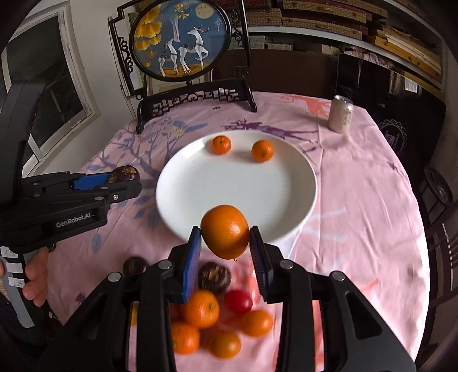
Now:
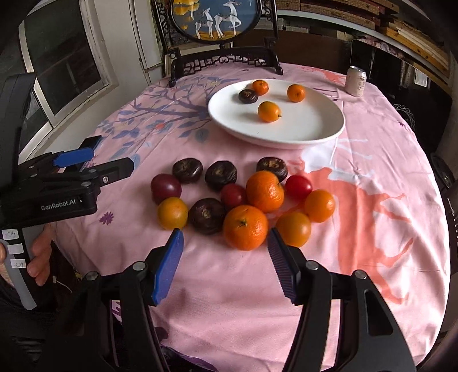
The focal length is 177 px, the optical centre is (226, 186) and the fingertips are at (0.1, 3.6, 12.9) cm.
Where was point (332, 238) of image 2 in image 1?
[268, 347]
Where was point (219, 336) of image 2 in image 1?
out of view
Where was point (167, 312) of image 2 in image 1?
out of view
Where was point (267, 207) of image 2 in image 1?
[201, 324]
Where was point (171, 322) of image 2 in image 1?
out of view
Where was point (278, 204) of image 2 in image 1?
[211, 322]
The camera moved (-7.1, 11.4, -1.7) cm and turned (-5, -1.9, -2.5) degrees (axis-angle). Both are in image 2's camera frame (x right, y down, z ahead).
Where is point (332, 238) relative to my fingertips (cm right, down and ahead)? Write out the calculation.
Same point in image 1: (268, 347)
Lens distortion: too large to triangulate
Depth by eye ≈ 16.4 cm
Right of the camera ≈ 11.7 cm
Down from the camera ≈ 5.7 cm
From the fingertips = (right, down, depth) - fingertips = (11.7, 5.7, 16.4) - (0.1, 3.6, 12.9) = (11.6, 2.1, 3.5) cm
Between the fingers? no
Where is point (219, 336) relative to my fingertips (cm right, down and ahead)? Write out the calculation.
Same point in image 1: out of view, so can't triangulate
Depth by eye ≈ 11.0 cm
Right of the camera ≈ -0.6 cm
Down from the camera ≈ 12.9 cm
From the fingertips = (right, down, depth) - fingertips = (-0.6, 12.9, 11.0) - (0.1, 3.6, 12.9) = (-0.7, 9.3, -1.9) cm
Between the fingers? no
